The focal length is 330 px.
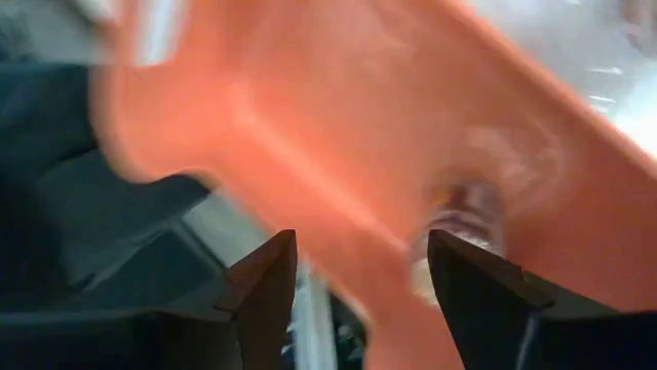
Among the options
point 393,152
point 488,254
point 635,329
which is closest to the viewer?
point 635,329

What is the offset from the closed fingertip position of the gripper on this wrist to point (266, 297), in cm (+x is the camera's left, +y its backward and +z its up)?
(2.5, 3.7, -0.6)

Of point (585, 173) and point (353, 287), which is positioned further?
point (353, 287)

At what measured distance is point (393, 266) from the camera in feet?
0.684

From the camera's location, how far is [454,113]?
0.166m

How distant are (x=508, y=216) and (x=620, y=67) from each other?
0.081 metres

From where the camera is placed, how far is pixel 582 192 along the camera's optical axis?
157 millimetres

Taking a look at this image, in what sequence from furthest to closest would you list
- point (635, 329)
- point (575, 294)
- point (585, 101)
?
point (585, 101) > point (575, 294) > point (635, 329)

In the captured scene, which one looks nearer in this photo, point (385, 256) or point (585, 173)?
point (585, 173)

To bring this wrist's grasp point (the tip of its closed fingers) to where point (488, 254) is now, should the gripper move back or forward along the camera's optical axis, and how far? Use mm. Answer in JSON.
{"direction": "back", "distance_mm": 25}

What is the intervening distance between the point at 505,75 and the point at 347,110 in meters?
0.080

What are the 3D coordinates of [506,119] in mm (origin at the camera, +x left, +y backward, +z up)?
(-83, -157, 32)

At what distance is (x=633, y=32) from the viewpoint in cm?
12.6

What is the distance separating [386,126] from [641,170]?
115 mm

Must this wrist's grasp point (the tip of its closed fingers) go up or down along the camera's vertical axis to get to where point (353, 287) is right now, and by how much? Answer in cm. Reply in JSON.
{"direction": "down", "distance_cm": 4.2}

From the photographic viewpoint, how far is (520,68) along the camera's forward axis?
0.145 m

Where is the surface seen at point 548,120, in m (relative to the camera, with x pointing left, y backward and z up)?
(-0.098, -0.150, 0.030)

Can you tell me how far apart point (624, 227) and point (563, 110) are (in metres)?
0.065

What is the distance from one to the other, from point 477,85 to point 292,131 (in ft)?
0.358

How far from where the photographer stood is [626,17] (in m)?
0.125

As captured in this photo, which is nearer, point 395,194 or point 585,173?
point 585,173

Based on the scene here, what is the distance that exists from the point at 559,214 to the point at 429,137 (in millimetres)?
75

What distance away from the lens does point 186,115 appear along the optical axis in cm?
20.6

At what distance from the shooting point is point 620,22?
126 millimetres

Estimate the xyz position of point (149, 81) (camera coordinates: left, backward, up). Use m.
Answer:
(0.101, -0.182, 0.057)

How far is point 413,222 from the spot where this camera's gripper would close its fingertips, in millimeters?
101

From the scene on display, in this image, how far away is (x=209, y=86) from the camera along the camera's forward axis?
8.15 inches
